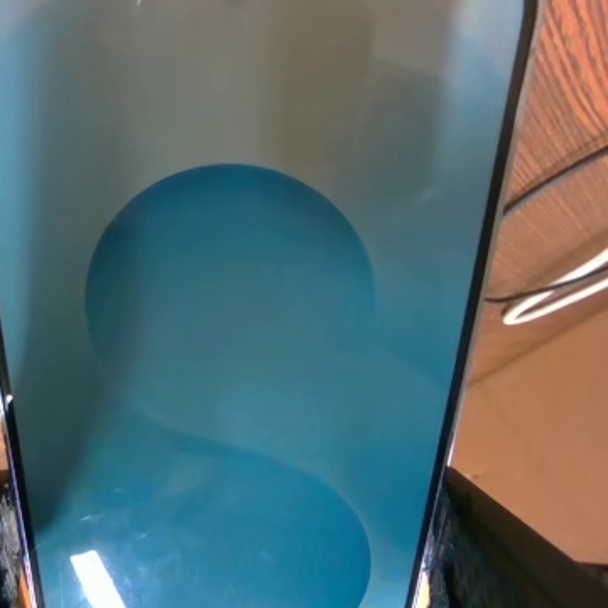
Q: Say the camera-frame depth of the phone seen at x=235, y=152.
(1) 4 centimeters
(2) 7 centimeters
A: (2) 7 centimeters
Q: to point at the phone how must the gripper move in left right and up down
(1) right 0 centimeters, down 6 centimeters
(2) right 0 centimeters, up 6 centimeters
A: (2) right 0 centimeters, up 6 centimeters
